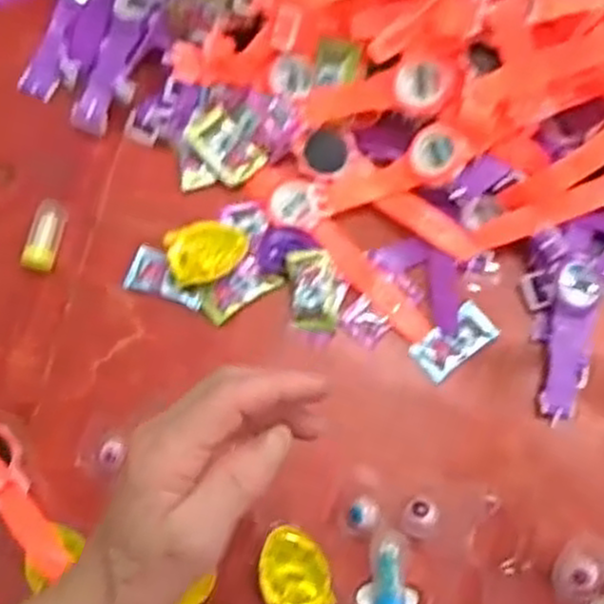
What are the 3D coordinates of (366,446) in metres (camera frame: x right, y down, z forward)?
(0.042, 0.093, 0.476)

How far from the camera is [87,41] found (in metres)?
0.554

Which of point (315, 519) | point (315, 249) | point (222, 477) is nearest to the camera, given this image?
point (222, 477)

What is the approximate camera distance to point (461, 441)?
476 mm

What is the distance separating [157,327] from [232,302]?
0.053 metres

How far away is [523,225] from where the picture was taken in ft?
1.637

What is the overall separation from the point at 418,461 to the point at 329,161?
0.214m

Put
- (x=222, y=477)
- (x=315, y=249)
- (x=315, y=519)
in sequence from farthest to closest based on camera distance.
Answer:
1. (x=315, y=249)
2. (x=315, y=519)
3. (x=222, y=477)

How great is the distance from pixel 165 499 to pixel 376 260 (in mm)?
270

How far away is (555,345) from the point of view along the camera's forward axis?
1.599 ft

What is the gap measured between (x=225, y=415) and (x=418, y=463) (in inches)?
8.32

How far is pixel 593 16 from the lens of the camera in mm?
453

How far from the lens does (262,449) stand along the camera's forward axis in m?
0.305

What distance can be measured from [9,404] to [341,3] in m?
0.339

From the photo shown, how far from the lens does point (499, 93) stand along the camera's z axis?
46.8 cm

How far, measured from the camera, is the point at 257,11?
0.515 m

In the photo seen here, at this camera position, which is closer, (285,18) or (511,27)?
(511,27)

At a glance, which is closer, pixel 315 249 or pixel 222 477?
pixel 222 477

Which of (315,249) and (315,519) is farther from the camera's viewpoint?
(315,249)

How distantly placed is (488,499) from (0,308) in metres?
0.343

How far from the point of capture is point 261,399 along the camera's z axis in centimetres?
30.2

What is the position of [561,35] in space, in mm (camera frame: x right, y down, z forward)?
(154, -156, 460)

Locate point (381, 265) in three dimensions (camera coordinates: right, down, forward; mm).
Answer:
(54, -24, 511)
